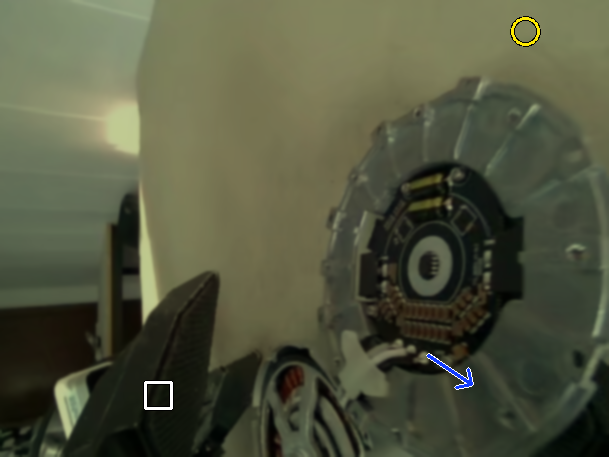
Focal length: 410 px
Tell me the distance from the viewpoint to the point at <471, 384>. 7.6 centimeters.
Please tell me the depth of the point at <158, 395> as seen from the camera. 6.6 centimeters.
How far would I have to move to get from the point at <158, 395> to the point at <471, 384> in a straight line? 5.5 centimeters.
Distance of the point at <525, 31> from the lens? 10.8 centimeters.
